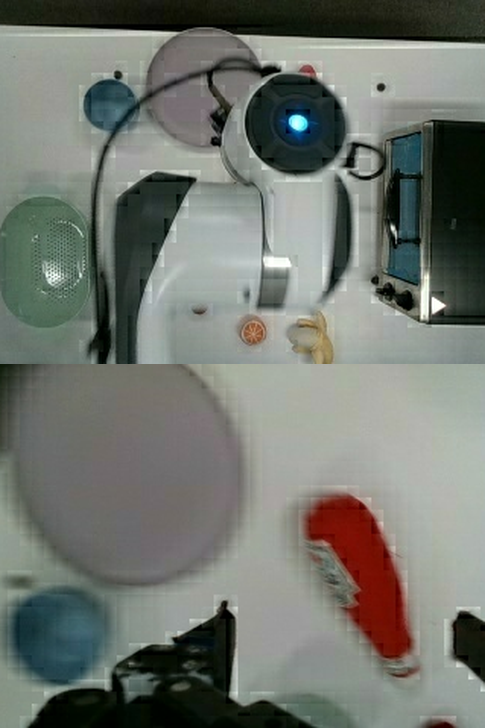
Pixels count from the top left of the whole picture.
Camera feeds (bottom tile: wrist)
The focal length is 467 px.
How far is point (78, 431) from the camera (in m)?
0.406
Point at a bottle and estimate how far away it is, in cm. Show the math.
Pixel: (361, 581)
Edge pixels: (321, 495), (410, 673)
Span in the image = √((410 - 321)² + (673 - 495)²) = 199 px
True span ≈ 19.0 cm
Distance = focal length × true span / span in the image = 467 × 19.0 / 199 = 44.6 cm
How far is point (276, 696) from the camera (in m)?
0.447
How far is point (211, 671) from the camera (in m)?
0.112
